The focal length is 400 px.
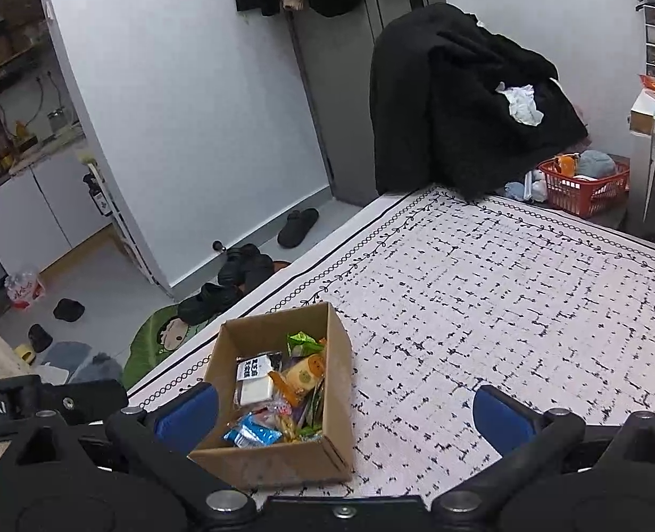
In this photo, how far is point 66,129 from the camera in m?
2.183

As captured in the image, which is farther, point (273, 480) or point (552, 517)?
point (273, 480)

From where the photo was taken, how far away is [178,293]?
1.544m

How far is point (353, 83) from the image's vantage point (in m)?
1.454

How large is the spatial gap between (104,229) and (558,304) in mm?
2593

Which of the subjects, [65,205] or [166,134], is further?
[65,205]

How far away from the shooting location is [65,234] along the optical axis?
2.159 metres

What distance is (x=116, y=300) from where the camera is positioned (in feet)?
5.578

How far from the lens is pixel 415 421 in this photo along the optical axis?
40.6 centimetres

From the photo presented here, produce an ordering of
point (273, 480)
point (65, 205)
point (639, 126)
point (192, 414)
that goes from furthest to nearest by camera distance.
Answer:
point (65, 205) > point (639, 126) > point (273, 480) > point (192, 414)

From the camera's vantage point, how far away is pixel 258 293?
0.681 meters

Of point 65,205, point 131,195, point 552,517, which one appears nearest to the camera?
point 552,517

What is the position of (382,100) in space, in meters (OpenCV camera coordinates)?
(0.109, -0.342, 0.761)

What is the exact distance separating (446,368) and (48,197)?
2.519 m

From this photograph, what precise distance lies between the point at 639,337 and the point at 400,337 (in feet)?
1.076

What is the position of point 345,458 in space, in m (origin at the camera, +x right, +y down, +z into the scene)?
(0.016, 0.186, 0.353)

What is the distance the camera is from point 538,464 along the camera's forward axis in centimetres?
6.2

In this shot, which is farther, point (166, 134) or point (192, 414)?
point (166, 134)

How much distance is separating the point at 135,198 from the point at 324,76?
909mm

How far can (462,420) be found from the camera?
0.388 m

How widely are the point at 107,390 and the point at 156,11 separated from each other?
1491 mm

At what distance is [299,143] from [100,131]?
88.9 cm

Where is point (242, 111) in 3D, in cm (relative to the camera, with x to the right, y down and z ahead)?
(-35.0, -63.5, 151.5)
